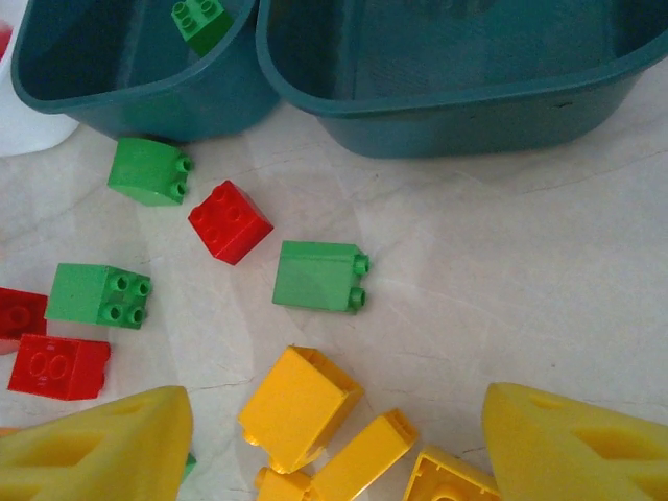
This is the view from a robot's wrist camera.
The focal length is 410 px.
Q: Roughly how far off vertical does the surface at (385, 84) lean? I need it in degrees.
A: 88
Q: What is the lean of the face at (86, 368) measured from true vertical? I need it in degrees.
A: 3
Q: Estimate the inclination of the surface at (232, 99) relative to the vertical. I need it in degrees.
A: 9
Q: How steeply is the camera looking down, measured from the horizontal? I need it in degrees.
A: 66
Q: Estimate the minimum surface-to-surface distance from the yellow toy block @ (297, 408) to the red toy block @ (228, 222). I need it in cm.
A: 6.5
